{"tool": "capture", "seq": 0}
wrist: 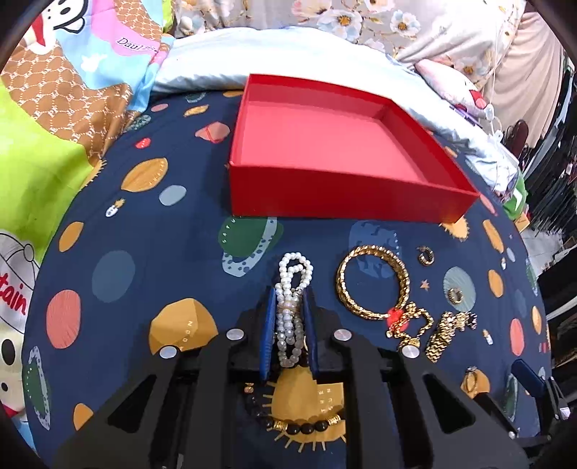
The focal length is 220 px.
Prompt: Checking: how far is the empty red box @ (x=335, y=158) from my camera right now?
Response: 23.0cm

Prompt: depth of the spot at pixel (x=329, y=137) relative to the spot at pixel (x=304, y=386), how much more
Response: 15.1cm

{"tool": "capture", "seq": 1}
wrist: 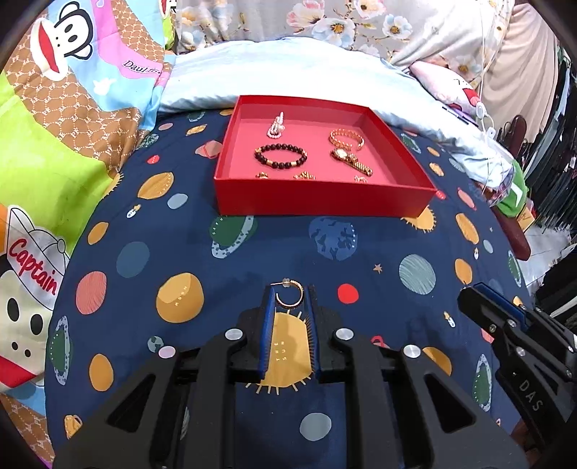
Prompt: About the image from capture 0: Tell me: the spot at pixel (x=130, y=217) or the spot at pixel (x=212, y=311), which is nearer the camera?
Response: the spot at pixel (x=212, y=311)

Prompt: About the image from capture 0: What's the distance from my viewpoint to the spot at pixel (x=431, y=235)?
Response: 18.9cm

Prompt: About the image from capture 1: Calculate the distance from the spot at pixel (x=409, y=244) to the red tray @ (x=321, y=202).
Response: 11.4cm

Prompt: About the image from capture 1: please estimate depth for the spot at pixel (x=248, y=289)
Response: 17.9cm

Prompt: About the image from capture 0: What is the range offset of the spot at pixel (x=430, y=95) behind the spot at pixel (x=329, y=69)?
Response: 22.9cm

